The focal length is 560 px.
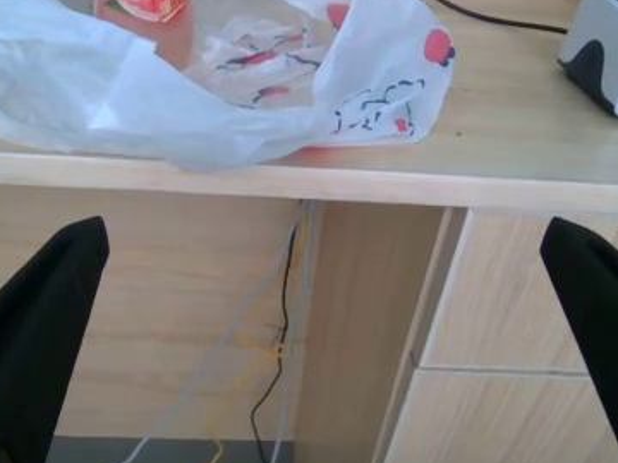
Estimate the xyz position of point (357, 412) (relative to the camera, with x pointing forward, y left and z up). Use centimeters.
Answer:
(55.6, -4.7, -18.3)

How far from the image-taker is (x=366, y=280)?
540mm

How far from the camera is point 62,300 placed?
10.1cm

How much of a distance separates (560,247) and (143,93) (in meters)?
0.15

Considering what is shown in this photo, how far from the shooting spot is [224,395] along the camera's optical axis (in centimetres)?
107.5

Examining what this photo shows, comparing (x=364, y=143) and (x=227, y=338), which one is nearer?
(x=364, y=143)

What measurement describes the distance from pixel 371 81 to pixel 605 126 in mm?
167

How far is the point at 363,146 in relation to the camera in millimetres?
317

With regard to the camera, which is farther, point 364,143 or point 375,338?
point 375,338

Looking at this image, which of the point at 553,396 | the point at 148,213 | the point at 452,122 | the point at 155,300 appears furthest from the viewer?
the point at 155,300

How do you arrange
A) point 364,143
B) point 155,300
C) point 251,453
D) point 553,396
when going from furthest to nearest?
point 251,453 → point 155,300 → point 553,396 → point 364,143

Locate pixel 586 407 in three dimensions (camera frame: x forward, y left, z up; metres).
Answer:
(0.445, -0.219, -0.140)

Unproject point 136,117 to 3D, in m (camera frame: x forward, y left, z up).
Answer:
(0.213, 0.067, 0.044)

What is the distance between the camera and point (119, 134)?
0.714ft

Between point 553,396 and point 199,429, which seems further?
point 199,429

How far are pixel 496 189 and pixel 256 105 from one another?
0.15 meters

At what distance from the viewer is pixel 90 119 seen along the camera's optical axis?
0.21m

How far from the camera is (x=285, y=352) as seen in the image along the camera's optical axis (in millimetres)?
1010

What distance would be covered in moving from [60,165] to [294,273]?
63.4 cm

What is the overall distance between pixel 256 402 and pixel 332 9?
830 mm

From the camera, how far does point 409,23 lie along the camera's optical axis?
36.9 cm

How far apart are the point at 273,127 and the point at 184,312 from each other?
0.78m

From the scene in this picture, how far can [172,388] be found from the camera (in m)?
1.06
